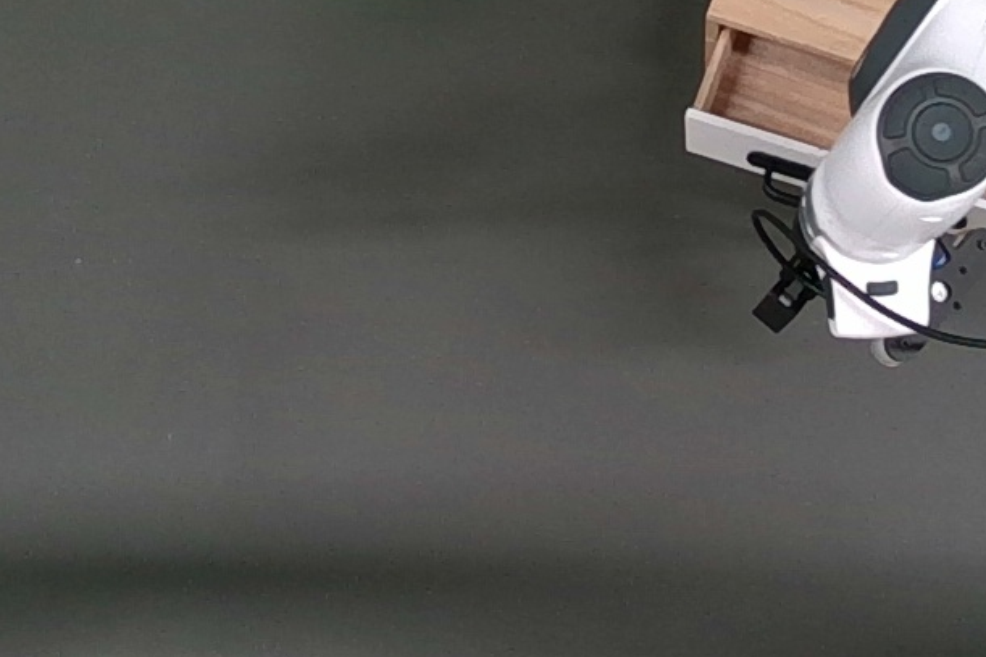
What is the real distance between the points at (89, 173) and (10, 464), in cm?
31.8
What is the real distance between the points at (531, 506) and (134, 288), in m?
0.484
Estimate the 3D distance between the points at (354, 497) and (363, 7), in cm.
55.8
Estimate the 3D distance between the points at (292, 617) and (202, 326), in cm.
30.9
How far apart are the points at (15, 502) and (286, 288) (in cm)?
32.7
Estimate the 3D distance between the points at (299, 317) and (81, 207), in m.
0.286
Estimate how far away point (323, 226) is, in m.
1.129
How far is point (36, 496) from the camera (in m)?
1.035
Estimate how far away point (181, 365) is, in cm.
107.6
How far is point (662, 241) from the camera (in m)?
1.109
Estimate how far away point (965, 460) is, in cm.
101.3
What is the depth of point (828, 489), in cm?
101.3
